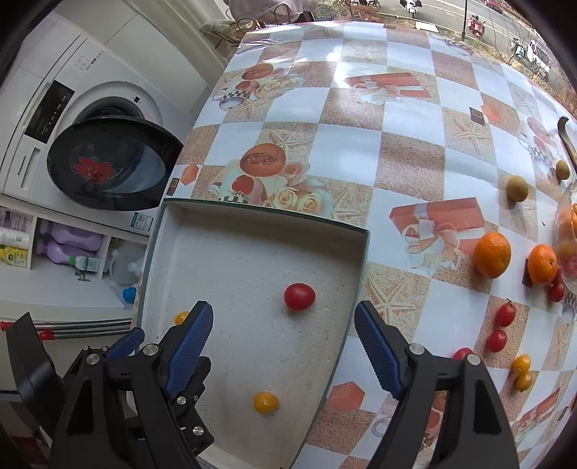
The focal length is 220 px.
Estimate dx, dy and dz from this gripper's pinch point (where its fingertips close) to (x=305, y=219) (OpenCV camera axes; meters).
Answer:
(0.016, -0.057, 0.040)

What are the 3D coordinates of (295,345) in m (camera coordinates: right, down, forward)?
(0.011, 0.086, 0.179)

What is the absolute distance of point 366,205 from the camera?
181mm

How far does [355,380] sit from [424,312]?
3.25 inches

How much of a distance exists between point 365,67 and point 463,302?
28.8 cm

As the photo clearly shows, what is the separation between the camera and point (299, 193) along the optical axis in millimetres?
204

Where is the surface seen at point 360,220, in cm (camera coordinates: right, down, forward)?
(6.6, -2.2, 18.0)

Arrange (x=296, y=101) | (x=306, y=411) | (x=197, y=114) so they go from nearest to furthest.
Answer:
(x=306, y=411)
(x=296, y=101)
(x=197, y=114)

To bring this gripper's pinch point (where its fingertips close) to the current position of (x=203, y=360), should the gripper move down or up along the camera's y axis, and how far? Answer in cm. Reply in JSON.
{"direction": "down", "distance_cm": 5.6}

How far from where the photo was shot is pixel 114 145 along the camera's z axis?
381 millimetres

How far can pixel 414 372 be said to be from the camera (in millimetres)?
59

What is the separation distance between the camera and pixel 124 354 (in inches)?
6.17

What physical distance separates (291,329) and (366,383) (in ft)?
0.277

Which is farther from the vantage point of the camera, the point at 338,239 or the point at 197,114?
the point at 197,114

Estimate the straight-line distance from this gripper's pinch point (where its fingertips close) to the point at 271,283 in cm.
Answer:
6.7

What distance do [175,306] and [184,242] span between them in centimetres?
7.6

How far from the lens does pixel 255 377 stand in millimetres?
184

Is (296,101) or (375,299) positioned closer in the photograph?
(375,299)

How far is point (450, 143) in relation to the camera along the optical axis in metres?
0.157

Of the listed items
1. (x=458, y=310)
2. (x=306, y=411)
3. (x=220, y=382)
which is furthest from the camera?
(x=220, y=382)

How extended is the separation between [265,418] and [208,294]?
143mm

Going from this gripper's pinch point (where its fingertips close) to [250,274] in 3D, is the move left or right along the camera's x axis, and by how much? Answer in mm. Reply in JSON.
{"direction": "left", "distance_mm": 31}

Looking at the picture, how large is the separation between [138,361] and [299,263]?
0.485 ft

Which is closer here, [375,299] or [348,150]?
[375,299]

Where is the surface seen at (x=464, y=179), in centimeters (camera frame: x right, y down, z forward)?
(17.1, -6.3, 15.0)

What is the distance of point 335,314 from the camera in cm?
17.3

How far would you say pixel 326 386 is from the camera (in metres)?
0.138
